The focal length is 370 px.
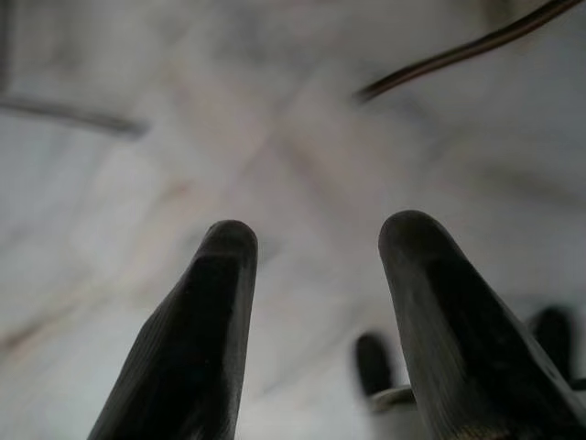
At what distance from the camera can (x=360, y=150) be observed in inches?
27.77

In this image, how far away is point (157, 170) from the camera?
729 millimetres

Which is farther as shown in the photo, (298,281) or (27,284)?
(27,284)

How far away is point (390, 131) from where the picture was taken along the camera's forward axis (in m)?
0.709

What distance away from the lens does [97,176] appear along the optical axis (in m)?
0.742

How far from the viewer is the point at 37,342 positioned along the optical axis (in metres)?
0.730

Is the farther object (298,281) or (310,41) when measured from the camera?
(310,41)

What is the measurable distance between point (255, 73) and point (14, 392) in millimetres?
780

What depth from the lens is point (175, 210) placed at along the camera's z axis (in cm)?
71.6

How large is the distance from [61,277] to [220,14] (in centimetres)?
61.1

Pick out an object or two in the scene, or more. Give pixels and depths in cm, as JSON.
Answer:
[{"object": "floor", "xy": [138, 137], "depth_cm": 73.8}]

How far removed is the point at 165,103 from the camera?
29.13 inches

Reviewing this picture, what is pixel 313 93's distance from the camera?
2.370ft

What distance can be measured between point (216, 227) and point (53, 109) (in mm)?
834

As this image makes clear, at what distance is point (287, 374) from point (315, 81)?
1.782 ft

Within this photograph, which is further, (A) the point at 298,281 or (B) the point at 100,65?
(B) the point at 100,65

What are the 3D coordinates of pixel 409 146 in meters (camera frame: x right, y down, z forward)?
(0.217, -0.139, 0.706)

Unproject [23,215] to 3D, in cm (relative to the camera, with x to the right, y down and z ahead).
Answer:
(-55.4, -0.8, 75.8)
